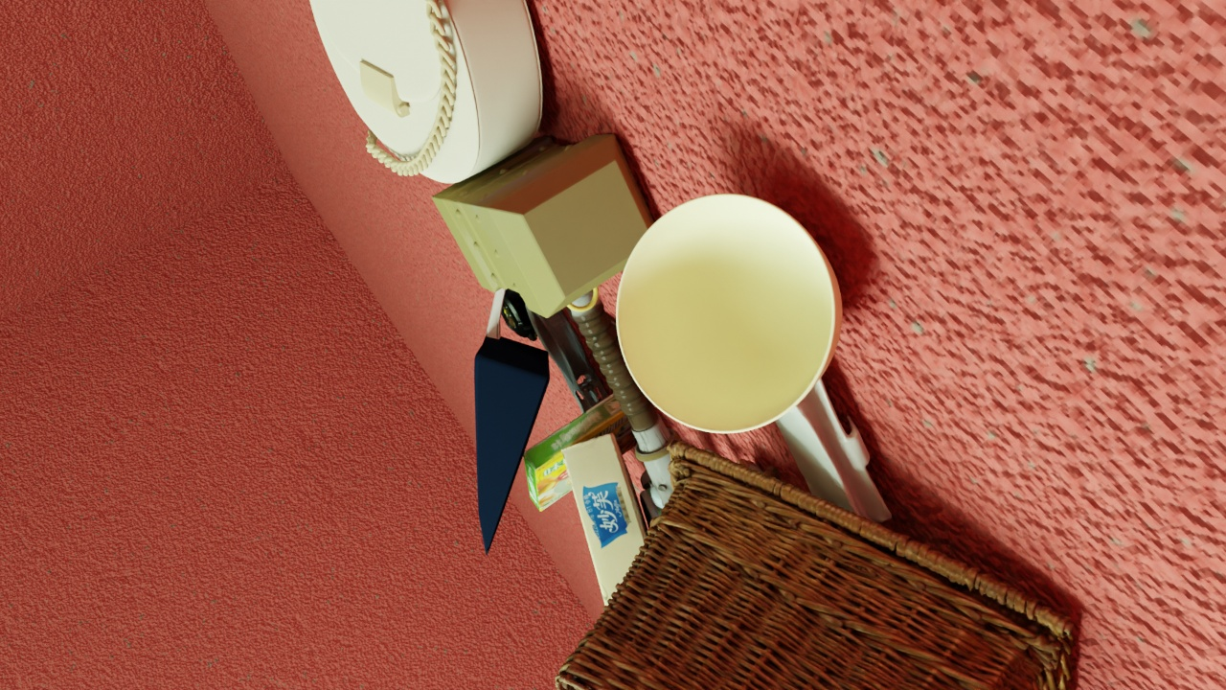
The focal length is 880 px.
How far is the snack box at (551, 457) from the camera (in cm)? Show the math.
Edges: (528, 486), (625, 416)
Physical span across the view ≈ 12.6 cm
Span in pixels = √((625 - 528)² + (486 - 416)²) = 120 px
Distance from the camera = focal length · physical span / span in pixels = 880 · 12.6 / 120 = 92.4 cm
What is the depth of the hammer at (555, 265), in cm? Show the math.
Edges: (480, 173), (662, 506)
Physical span across the view ≈ 30.4 cm
Span in pixels = √((662 - 480)² + (506 - 173)²) = 379 px
Distance from the camera = focal length · physical span / span in pixels = 880 · 30.4 / 379 = 70.6 cm
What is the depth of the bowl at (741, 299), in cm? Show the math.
Edges: (727, 193), (727, 434)
Physical span across the view ≈ 12.7 cm
Span in pixels = 434 - 193 = 241 px
Distance from the camera = focal length · physical span / span in pixels = 880 · 12.7 / 241 = 46.4 cm
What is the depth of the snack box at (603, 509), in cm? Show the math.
Edges: (573, 444), (615, 591)
Physical span across the view ≈ 15.4 cm
Span in pixels = √((615 - 573)² + (591 - 444)²) = 153 px
Distance from the camera = focal length · physical span / span in pixels = 880 · 15.4 / 153 = 88.6 cm
